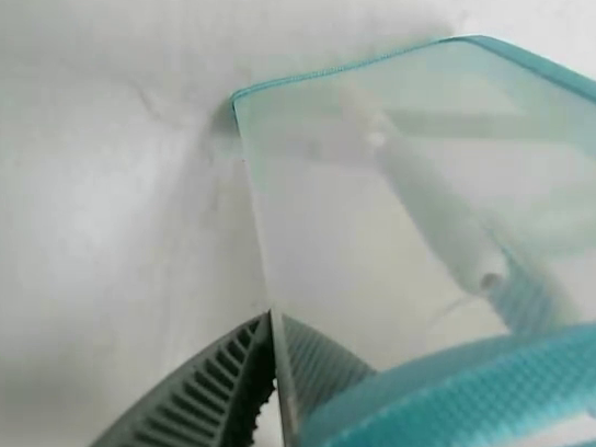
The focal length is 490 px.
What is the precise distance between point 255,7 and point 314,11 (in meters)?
0.03

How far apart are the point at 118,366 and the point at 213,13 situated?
0.19 m

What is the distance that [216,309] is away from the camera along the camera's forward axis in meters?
0.27

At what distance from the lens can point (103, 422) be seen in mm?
281

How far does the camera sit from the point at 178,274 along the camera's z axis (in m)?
0.26

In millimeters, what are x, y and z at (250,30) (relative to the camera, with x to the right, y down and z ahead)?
(-23, -92, 238)

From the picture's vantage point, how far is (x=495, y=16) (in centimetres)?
23.5

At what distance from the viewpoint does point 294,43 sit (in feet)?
0.78

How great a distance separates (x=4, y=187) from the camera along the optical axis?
25.6 centimetres

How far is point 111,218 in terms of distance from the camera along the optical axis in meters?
0.26

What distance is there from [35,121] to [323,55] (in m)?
0.15

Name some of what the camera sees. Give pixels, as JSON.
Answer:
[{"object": "pouch", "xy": [392, 219]}, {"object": "white pen-like stick", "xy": [434, 213]}]

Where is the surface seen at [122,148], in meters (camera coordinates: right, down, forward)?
(-0.088, -0.038, 0.251)

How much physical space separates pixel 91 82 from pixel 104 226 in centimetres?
7.1

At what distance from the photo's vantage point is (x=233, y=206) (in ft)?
0.84
